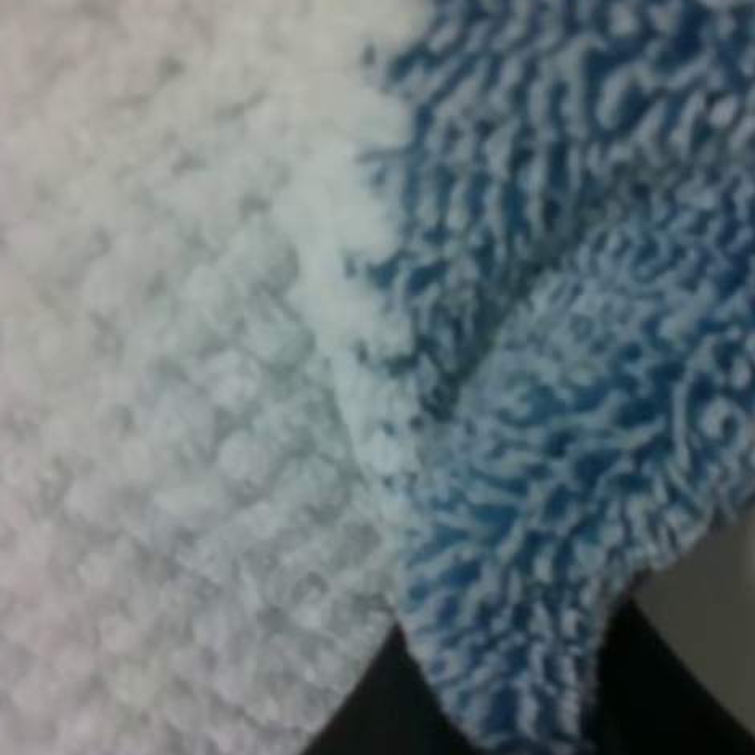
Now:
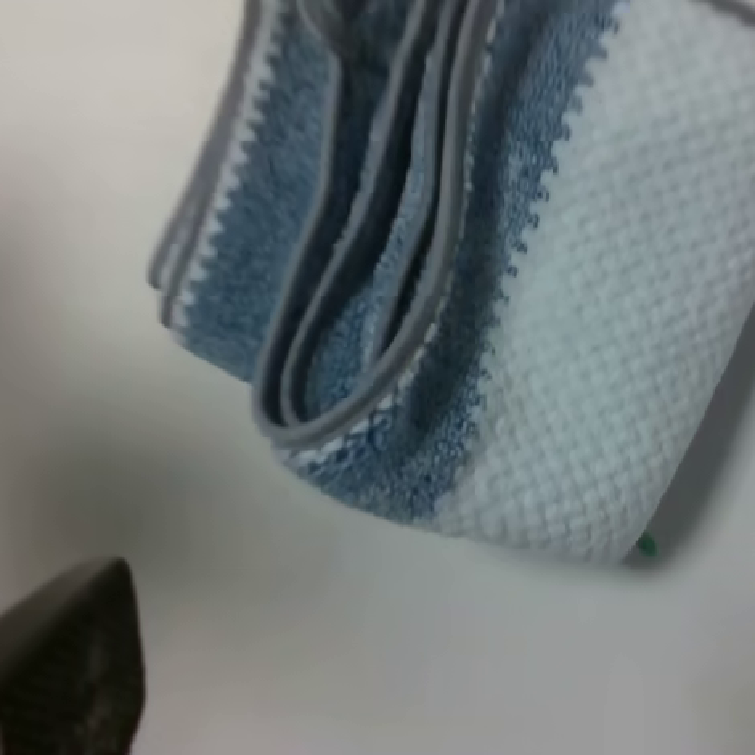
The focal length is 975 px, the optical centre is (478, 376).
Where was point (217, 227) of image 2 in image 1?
out of view
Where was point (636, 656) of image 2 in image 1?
out of view
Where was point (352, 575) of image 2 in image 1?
out of view
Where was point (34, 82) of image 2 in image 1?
out of view
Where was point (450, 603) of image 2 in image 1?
out of view
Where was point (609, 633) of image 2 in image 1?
out of view
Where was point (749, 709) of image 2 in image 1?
out of view
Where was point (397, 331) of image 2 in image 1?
out of view
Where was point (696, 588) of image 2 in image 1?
out of view
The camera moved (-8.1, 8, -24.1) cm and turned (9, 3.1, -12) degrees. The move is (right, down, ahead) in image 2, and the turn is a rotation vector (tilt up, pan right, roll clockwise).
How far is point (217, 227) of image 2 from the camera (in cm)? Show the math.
In image 1: out of view, so can't triangulate
Depth by eye ≈ 30.0 cm
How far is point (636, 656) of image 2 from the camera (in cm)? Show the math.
In image 1: out of view, so can't triangulate
Depth by eye ≈ 37.3 cm
